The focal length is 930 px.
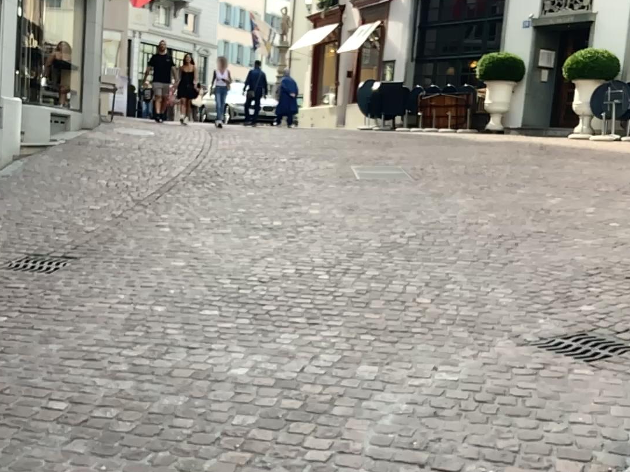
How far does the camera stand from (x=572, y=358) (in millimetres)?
4386

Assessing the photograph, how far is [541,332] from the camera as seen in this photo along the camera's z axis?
190 inches

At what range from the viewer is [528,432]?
3449mm

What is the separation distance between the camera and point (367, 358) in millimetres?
4317

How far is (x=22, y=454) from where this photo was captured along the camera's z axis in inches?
127

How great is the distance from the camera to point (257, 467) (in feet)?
10.2

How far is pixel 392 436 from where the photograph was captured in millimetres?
3378

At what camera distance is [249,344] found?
4.53 meters

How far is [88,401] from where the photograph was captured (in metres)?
3.74
